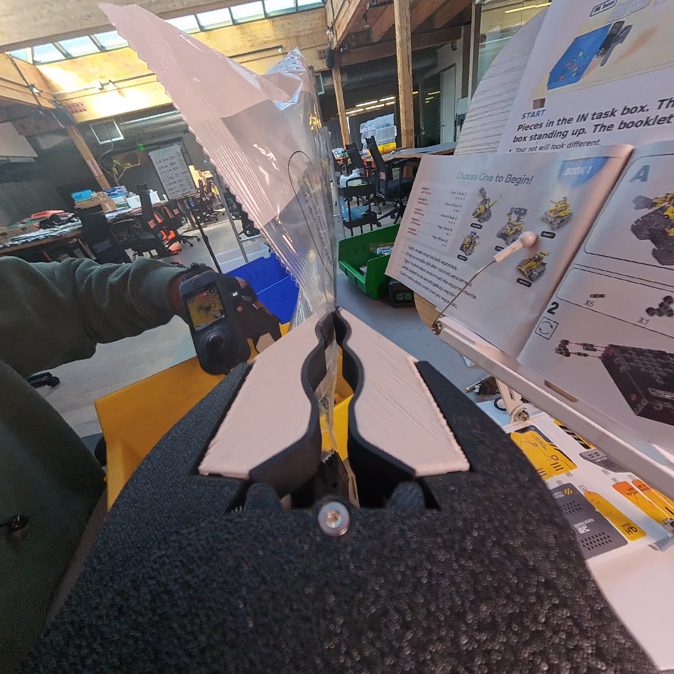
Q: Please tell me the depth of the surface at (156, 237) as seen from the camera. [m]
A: 3.384
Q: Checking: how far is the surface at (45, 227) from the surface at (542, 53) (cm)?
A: 424.7
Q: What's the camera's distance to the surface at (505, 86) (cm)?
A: 21.5
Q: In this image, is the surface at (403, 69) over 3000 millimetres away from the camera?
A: yes
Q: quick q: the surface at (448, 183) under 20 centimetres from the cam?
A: no
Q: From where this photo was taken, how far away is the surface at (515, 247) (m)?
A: 0.191
